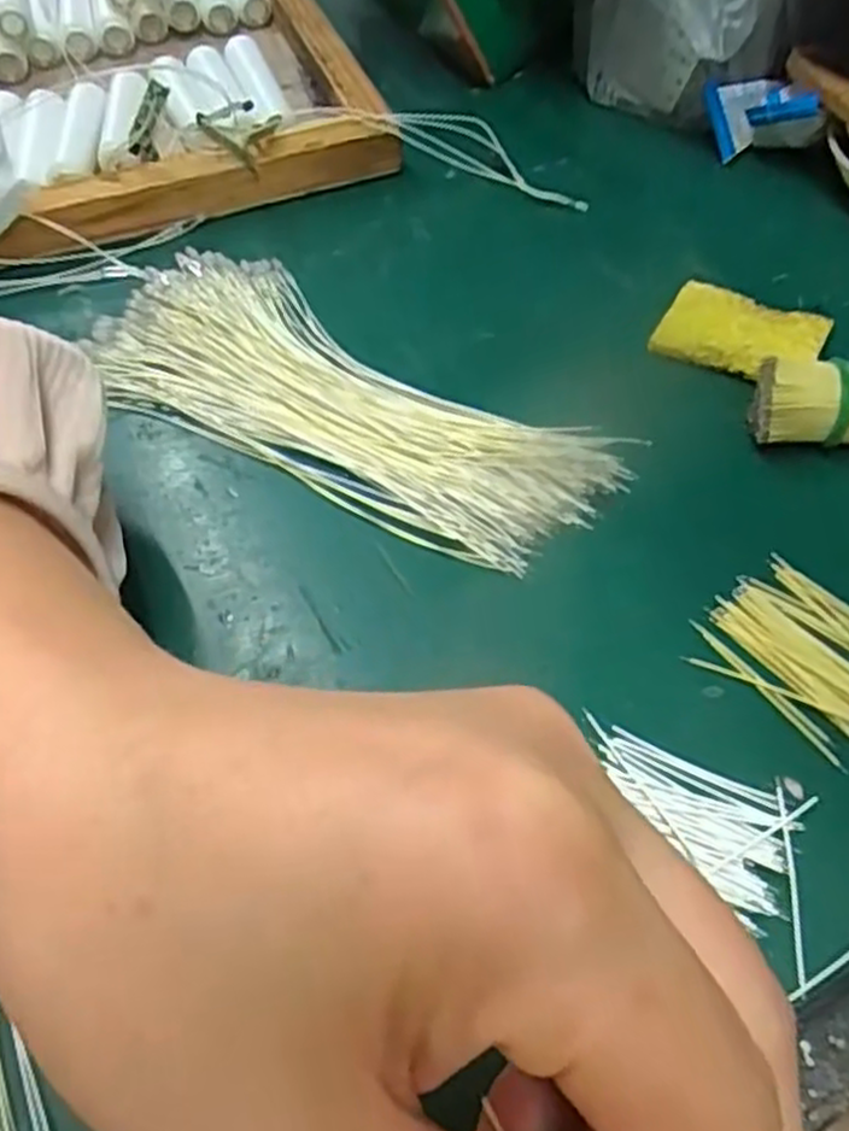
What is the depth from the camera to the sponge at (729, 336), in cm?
30.9
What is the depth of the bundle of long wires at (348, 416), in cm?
29.7
